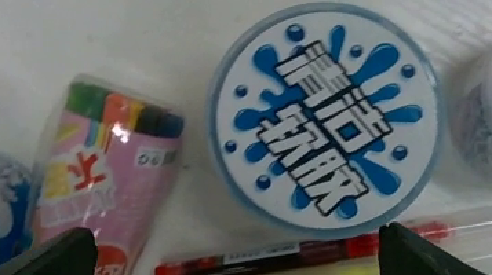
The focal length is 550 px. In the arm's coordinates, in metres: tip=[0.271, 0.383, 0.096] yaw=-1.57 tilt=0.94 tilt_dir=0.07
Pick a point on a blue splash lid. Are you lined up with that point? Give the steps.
Blue splash lid: pixel (327, 110)
Where the gripper would land if lowered straight down: (258, 226)
Offset right in the picture: about 0.025 m
Offset up in the picture: about 0.034 m
Picture right, in the arm's axes = (cos(yaw), sin(yaw)) = (cos(-1.57), sin(-1.57)) = (0.001, -1.000)
Picture up, in the arm's axes = (-sin(yaw), cos(yaw)) = (1.000, 0.001)
Move = offset right * picture right + offset up * picture up = 0.025 * (0.001, -1.000) + 0.034 * (1.000, 0.001) = (0.034, -0.025) m
New position = tip + move = (0.271, 0.383) + (0.034, -0.025) = (0.305, 0.358) m
Length of the move = sqrt(0.034^2 + (-0.025)^2) = 0.042 m
Lined up (within 0.02 m)? 0.042 >= 0.02, so no
